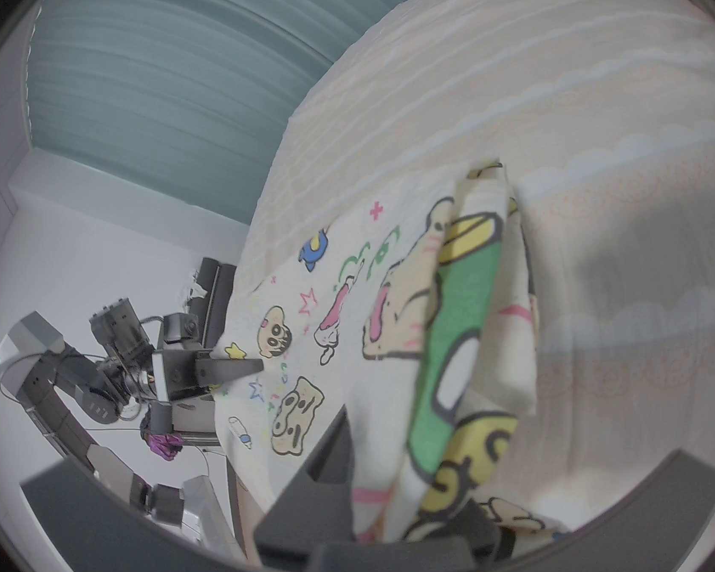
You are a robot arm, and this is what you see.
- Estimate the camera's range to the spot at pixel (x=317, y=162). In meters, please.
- Its depth is about 0.344 m.
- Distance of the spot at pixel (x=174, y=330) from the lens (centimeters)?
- Around 19.2 cm.
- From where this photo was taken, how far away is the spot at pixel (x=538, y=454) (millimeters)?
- That's 55 mm.
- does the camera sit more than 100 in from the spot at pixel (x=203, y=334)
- Nope.
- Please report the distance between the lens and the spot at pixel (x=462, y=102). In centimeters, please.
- That's 13.3 cm.
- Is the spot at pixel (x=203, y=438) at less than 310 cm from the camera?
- Yep.
